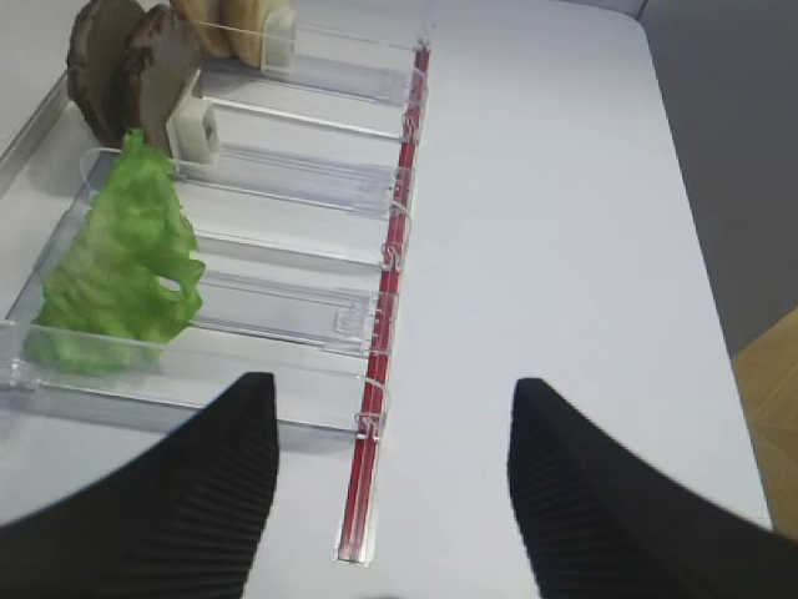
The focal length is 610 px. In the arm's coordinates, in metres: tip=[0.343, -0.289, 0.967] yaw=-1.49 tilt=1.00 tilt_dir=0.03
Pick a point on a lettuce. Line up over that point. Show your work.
Lettuce: at (126, 277)
Spot straight below the gripper: (364, 574)
Error right in the image ≈ -0.112 m
Error up in the image ≈ 0.110 m
Image right, in the arm's axes = (cos(yaw), sin(yaw)) = (cos(-1.49), sin(-1.49)) = (0.081, -0.997)
Image up, in the arm's axes = (-sin(yaw), cos(yaw)) = (0.997, 0.081)
Move = error right × image right + error up × image up = -0.112 × (0.081, -0.997) + 0.110 × (0.997, 0.081) = (0.101, 0.121) m
New position = tip + move = (0.343, -0.289) + (0.101, 0.121) = (0.444, -0.168) m
Distance to move = √(0.101² + 0.121²) = 0.158 m
Lined up already (within 0.02 m)? 0.158 ≥ 0.02, so no
